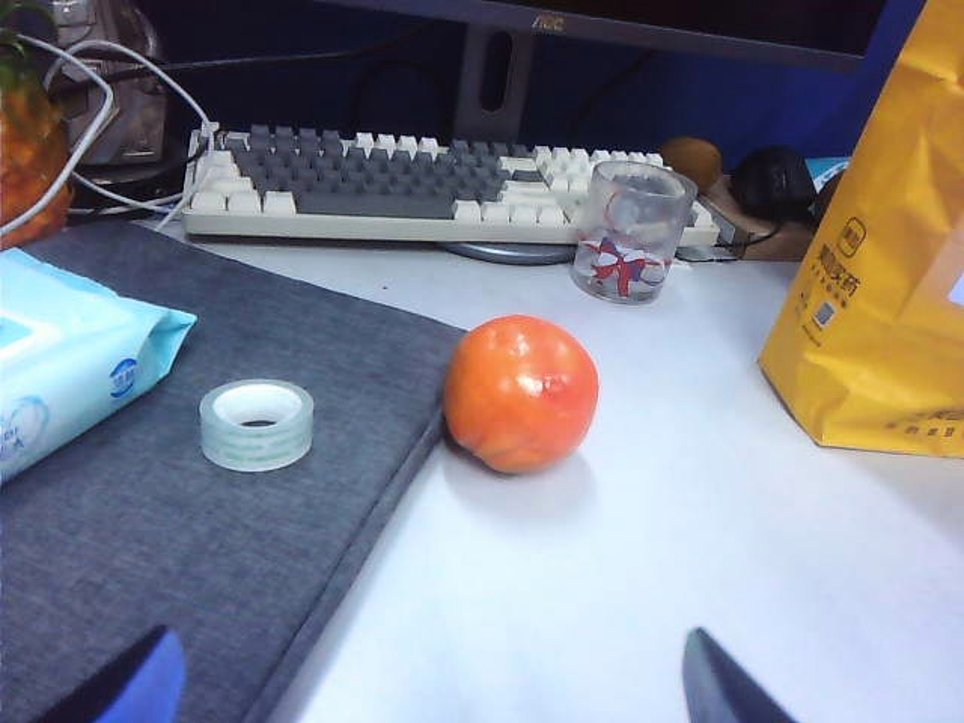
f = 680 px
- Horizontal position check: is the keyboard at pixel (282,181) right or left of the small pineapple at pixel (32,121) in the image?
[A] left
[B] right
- [B] right
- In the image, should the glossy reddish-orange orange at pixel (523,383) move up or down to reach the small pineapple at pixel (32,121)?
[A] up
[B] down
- [A] up
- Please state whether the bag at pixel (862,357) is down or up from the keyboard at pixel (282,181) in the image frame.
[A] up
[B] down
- [B] down
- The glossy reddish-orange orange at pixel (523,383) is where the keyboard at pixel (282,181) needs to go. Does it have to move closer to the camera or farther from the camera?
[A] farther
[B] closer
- [B] closer
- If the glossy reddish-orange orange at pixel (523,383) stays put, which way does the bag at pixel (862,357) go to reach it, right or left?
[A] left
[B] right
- [A] left
